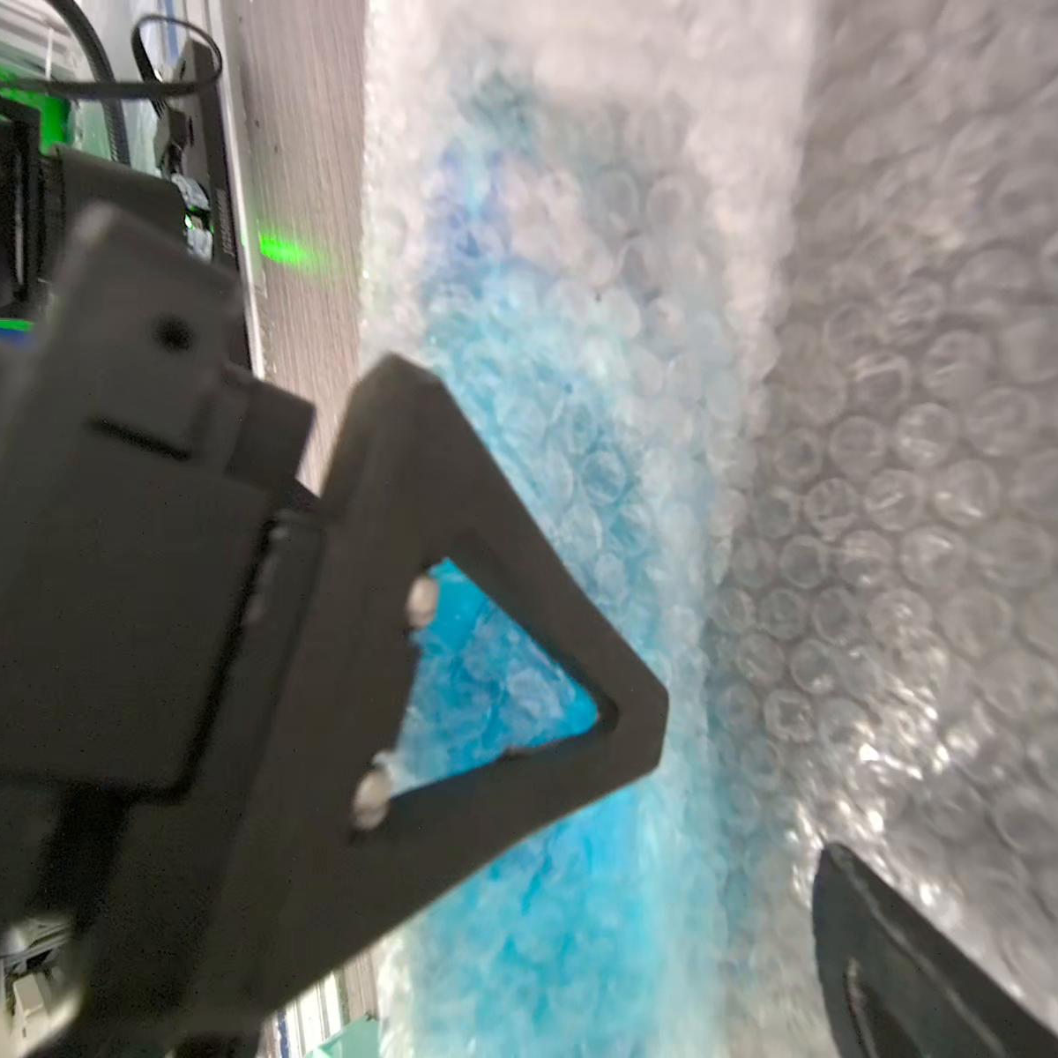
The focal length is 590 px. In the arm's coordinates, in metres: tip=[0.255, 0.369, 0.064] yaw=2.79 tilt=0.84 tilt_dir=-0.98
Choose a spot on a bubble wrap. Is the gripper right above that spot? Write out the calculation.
Bubble wrap: pixel (985, 350)
Spot straight below the gripper: (708, 777)
Gap right in the image ≈ 0.050 m
Gap up in the image ≈ 0.078 m
Image right, in the arm's axes = (cos(yaw), sin(yaw)) = (cos(2.79), sin(2.79)) = (-0.939, 0.344)
Image up, in the arm's axes = (-sin(yaw), cos(yaw)) = (-0.344, -0.939)
Move = gap right × image right + gap up × image up = 0.050 × (-0.939, 0.344) + 0.078 × (-0.344, -0.939) = (-0.074, -0.056) m
Goal = tip + move = (0.255, 0.369) + (-0.074, -0.056) = (0.181, 0.313) m
Length of the move = √((-0.074)² + (-0.056)²) = 0.093 m
Lined up (within 0.02 m)? 0.093 ≥ 0.02, so no
